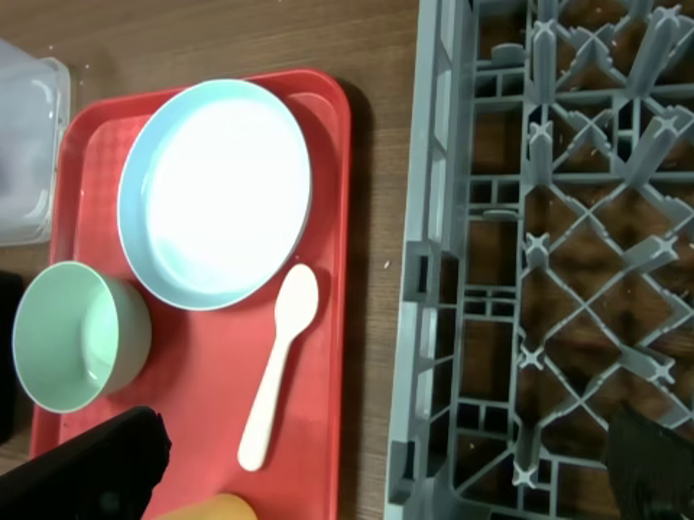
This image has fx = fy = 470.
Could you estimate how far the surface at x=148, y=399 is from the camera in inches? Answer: ~16.1 inches
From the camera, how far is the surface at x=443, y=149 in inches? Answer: ~9.8 inches
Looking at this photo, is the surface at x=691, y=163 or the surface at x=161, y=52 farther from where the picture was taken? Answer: the surface at x=161, y=52
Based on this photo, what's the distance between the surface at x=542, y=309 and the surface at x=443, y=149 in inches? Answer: ~4.8 inches
